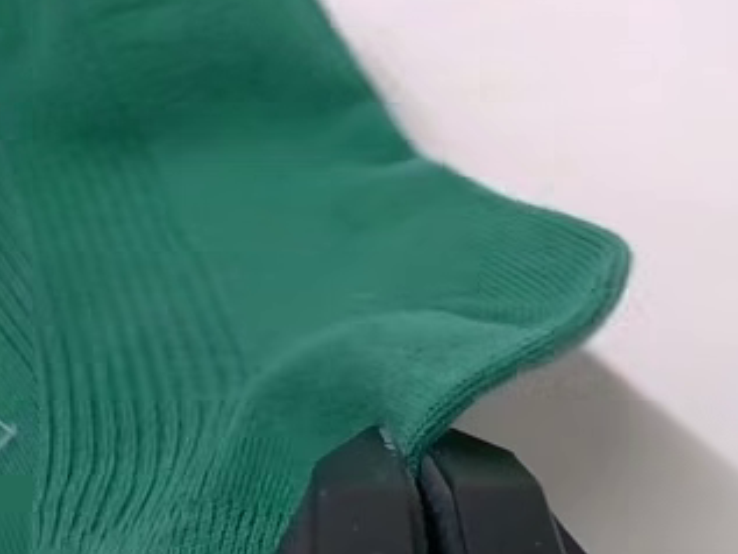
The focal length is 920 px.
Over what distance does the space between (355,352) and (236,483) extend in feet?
0.070

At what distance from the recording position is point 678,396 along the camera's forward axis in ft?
0.535

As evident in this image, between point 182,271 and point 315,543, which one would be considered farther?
point 182,271

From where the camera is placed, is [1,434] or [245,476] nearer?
[245,476]

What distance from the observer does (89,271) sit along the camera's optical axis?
0.543ft

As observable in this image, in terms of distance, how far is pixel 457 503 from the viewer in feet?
0.231

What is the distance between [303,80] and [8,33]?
0.229ft

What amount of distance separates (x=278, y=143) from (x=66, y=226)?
0.044 m

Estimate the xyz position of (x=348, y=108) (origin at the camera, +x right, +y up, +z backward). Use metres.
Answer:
(-0.004, 0.033, -0.184)

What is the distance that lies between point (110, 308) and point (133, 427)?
0.096ft

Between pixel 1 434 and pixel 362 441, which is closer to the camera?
pixel 362 441

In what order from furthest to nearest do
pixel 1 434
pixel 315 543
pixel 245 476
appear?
pixel 1 434 > pixel 245 476 > pixel 315 543

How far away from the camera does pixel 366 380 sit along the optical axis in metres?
0.102

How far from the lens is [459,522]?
2.72 inches

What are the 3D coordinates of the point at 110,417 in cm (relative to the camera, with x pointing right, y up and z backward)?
(-4.1, -2.2, -14.0)

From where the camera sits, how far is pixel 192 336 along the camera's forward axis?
0.149 meters

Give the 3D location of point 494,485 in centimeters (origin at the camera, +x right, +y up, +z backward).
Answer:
(1.0, -1.7, -7.3)

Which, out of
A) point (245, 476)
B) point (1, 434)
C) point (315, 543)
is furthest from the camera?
point (1, 434)

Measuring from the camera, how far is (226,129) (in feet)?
0.597

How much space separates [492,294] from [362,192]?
44 mm

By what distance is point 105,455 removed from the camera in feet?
0.441

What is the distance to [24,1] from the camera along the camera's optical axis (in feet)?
0.668

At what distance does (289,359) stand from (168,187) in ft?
0.210
